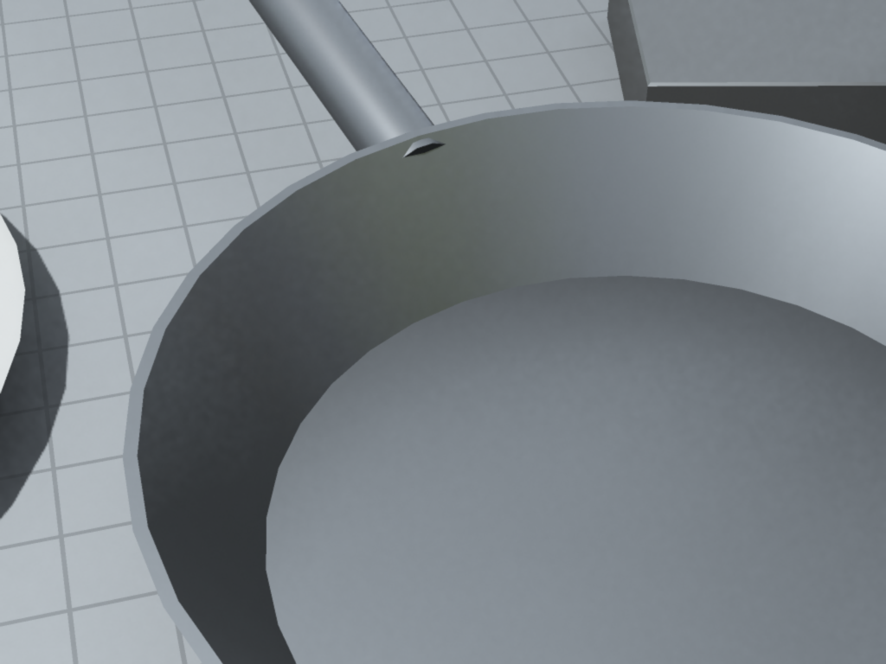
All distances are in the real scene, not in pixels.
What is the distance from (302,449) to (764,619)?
118 mm

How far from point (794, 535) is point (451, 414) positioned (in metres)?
0.090

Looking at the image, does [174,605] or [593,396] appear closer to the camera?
[174,605]

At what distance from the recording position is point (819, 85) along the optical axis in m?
0.451

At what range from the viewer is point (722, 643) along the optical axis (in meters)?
0.328

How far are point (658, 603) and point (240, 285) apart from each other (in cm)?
12.6

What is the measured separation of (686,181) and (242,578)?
0.174 metres

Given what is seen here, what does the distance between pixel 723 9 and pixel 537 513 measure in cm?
20.7

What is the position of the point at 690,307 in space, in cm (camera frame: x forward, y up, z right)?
(41.5, 0.7, 6.9)

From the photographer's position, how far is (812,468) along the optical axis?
368 mm

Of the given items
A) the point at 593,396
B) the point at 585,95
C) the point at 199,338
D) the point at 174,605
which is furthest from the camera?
the point at 585,95

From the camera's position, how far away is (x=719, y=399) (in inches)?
15.24

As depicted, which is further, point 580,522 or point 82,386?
point 82,386

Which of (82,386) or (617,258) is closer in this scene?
(82,386)

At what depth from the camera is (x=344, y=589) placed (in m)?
0.339

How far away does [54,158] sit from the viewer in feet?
1.557

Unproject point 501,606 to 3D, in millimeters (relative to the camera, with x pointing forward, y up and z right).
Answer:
(335, -61, 13)

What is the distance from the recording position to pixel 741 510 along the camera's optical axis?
1.173 feet

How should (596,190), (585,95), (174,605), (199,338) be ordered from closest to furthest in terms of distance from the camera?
(174,605)
(199,338)
(596,190)
(585,95)

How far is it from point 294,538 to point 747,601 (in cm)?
10.5

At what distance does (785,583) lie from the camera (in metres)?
0.341

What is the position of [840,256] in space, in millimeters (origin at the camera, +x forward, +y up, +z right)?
(409, 21, 108)

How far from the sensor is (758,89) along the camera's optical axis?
0.452 metres
